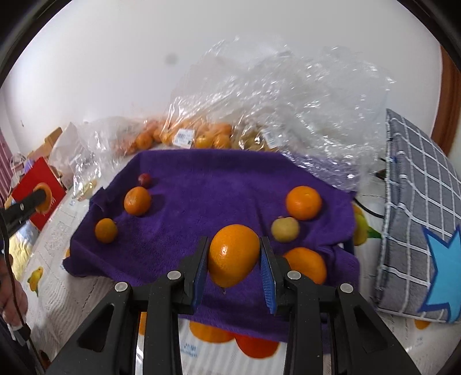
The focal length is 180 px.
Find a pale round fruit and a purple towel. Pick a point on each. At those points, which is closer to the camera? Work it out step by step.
Pale round fruit: at (285, 228), depth: about 16.3 cm
Purple towel: at (202, 191), depth: about 24.5 cm
Depths: 16.3 < 24.5
Closer: pale round fruit
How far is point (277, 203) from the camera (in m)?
0.211
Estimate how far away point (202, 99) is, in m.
0.323
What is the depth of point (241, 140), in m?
0.285
